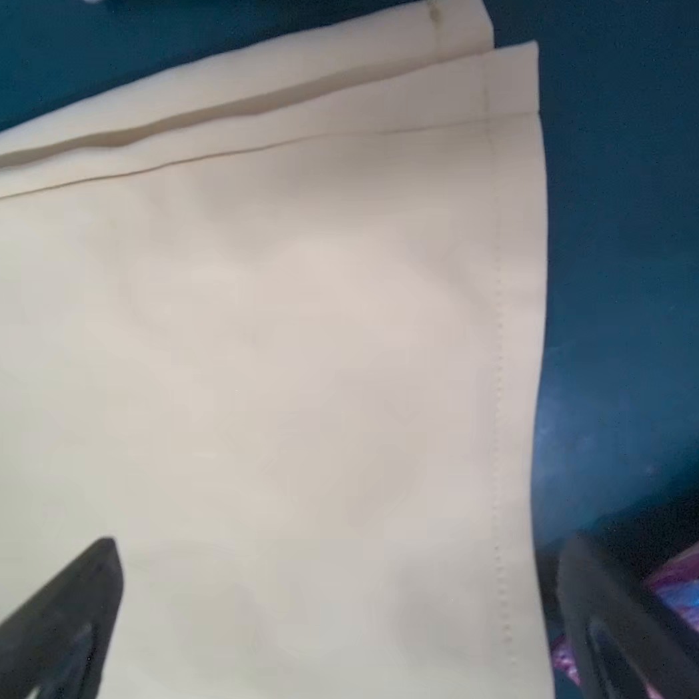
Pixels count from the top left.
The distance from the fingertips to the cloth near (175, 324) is 10.4 centimeters.
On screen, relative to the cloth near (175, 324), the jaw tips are lower.
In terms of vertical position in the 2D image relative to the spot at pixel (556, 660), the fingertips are further up.
